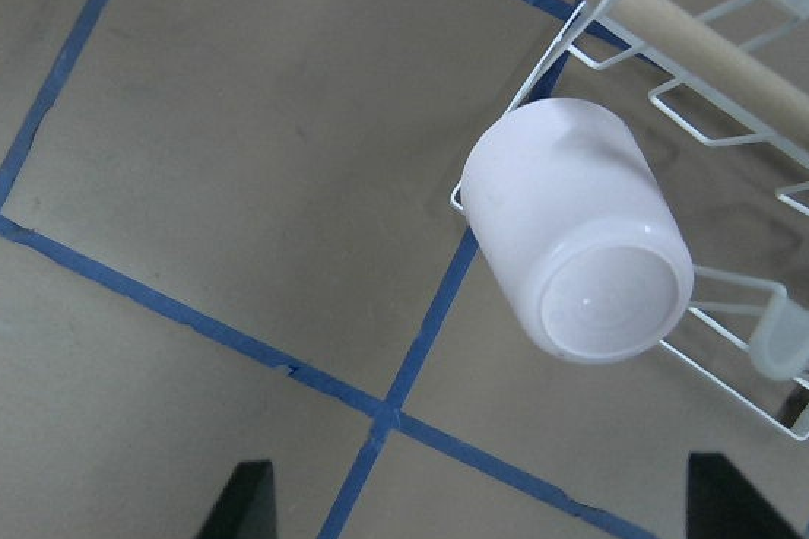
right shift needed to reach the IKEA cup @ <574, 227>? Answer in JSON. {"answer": true}
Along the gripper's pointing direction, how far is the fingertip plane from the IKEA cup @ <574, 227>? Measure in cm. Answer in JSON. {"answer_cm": 5.8}
